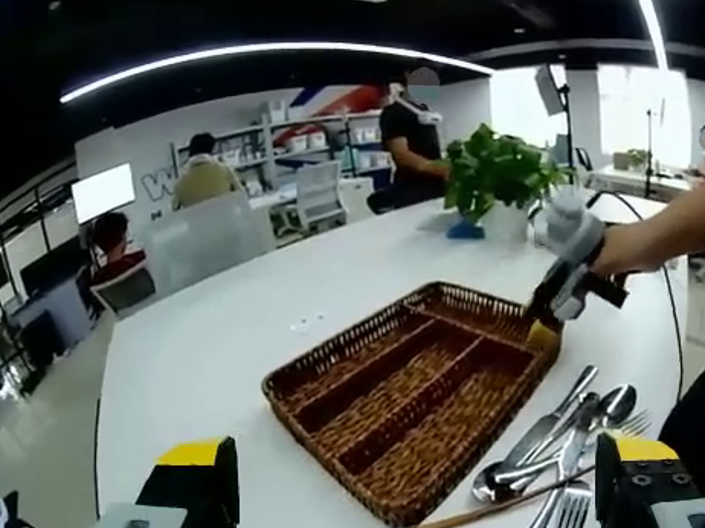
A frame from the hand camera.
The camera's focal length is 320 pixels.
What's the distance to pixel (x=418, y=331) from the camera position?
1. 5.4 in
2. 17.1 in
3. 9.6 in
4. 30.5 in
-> 2. 17.1 in
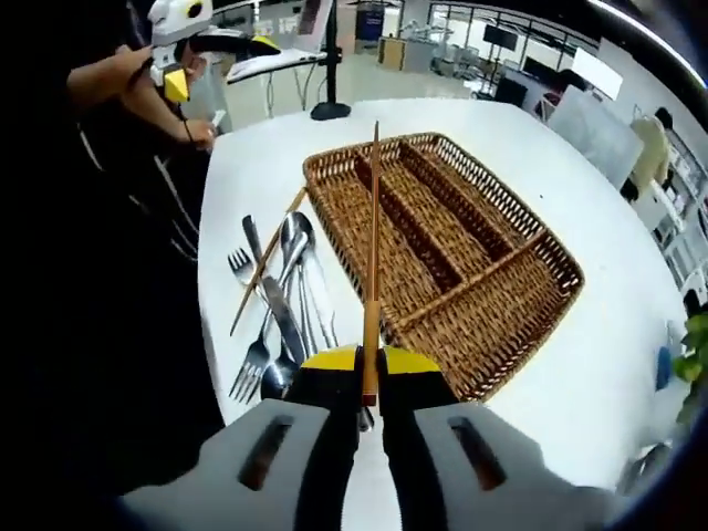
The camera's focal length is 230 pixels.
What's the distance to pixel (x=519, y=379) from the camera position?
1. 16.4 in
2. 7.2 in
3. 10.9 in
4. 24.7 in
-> 2. 7.2 in
